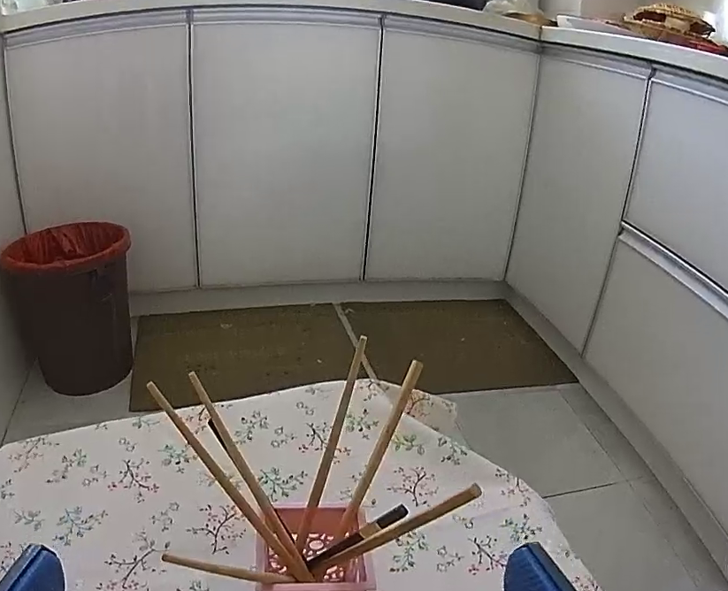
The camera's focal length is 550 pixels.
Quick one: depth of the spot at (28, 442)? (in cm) Estimated at 50.9 centimetres.
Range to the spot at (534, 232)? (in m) It's 1.327 metres away.
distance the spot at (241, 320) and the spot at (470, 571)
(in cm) I'd say 96.8 centimetres.
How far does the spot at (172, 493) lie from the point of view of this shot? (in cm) It's about 47.6 centimetres away.
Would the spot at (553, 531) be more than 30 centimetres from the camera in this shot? Yep.
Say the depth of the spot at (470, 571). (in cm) About 43.8 centimetres from the camera.
